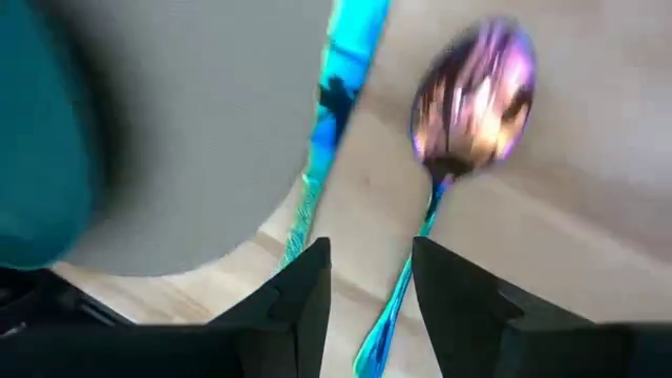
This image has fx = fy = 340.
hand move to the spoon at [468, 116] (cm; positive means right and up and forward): (4.3, 3.6, 4.6)
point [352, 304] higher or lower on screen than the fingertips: lower
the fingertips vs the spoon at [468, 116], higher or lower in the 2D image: lower
